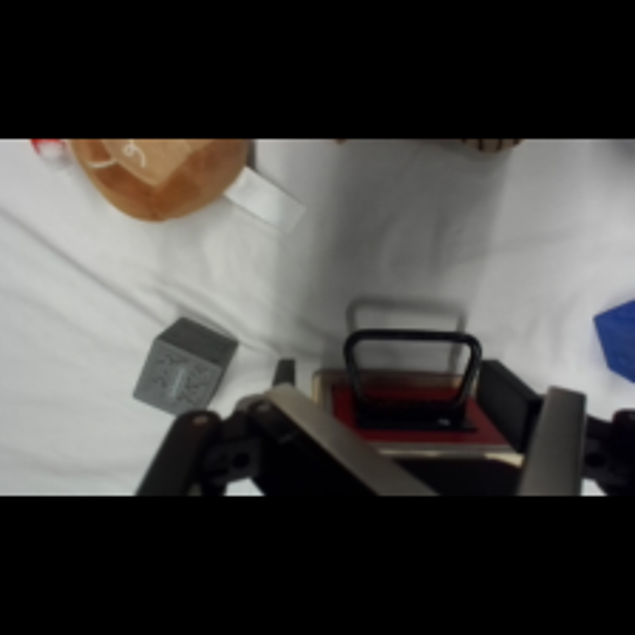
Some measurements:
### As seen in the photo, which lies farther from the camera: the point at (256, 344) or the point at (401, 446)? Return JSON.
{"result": "point at (256, 344)"}

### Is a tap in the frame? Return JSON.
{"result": false}

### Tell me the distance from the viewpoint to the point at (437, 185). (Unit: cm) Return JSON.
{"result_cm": 26.7}

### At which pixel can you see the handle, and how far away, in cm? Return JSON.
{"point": [412, 369], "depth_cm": 31.3}

